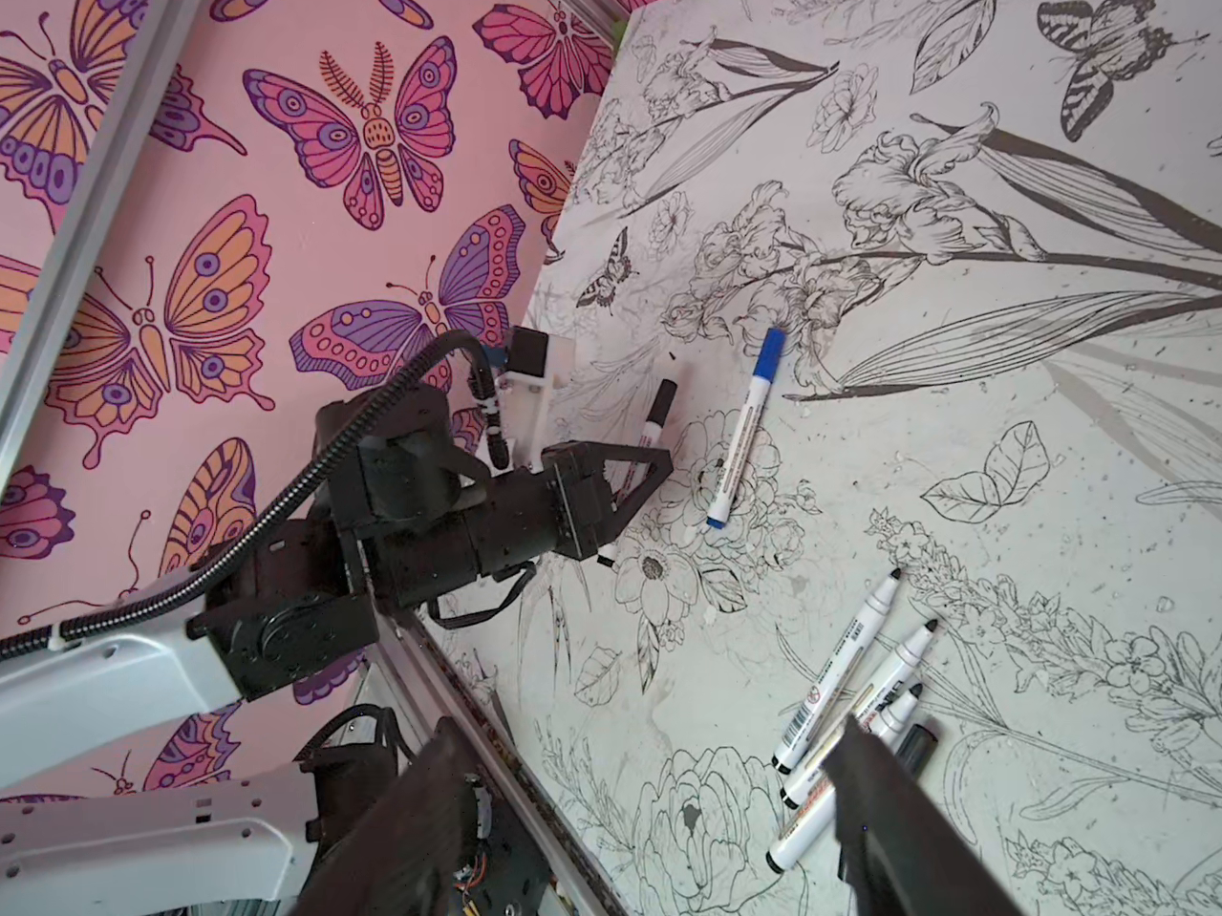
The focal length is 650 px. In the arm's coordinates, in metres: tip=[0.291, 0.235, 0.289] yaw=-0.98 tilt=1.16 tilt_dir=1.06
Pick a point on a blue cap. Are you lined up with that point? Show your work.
Blue cap: at (774, 335)
Spot straight below the gripper: (1115, 771)
Error right in the picture ~ -0.126 m
Error up in the picture ~ 0.254 m
Picture right, in the arm's axes = (cos(yaw), sin(yaw)) = (cos(-0.98), sin(-0.98)) = (0.557, -0.830)
Picture up, in the arm's axes = (-sin(yaw), cos(yaw)) = (0.830, 0.557)
Move = error right * picture right + error up * picture up = -0.126 * (0.557, -0.830) + 0.254 * (0.830, 0.557) = (0.141, 0.246) m
Target = tip + move = (0.291, 0.235) + (0.141, 0.246) = (0.432, 0.481) m
Length of the move = sqrt(0.141**2 + 0.246**2) = 0.284 m
Lined up (within 0.02 m)? 0.284 >= 0.02, so no
